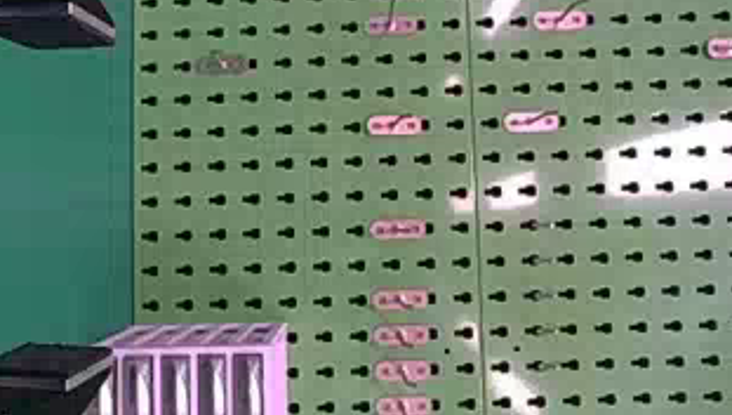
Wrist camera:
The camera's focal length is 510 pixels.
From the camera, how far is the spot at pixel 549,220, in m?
About 0.741 meters.
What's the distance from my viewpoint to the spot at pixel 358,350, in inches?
About 28.6 inches.
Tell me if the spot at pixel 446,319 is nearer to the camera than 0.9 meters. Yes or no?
Yes.
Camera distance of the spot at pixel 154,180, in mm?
About 722 millimeters.
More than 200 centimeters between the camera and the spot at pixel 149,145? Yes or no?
No.
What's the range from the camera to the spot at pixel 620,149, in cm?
About 74.9 centimeters.
